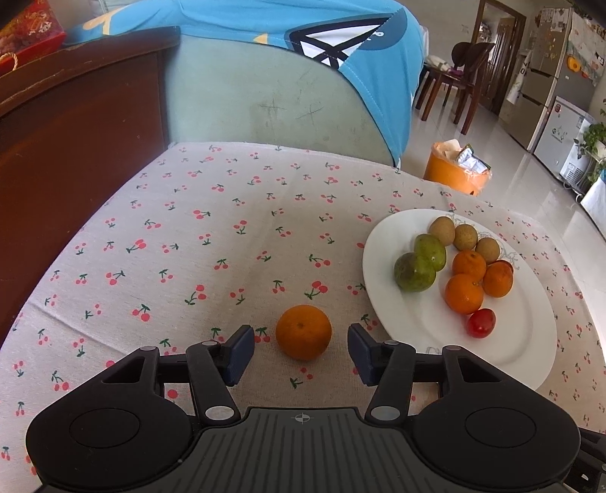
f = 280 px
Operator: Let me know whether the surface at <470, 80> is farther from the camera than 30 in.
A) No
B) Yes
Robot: B
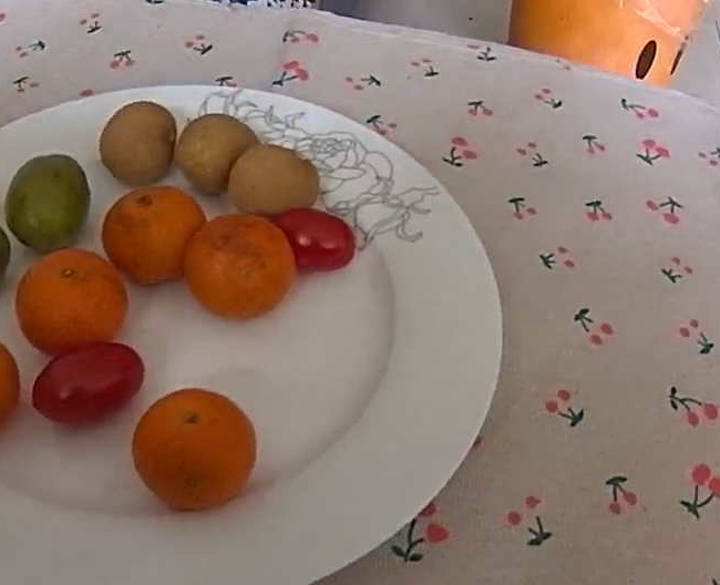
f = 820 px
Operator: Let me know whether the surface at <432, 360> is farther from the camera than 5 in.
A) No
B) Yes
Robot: B
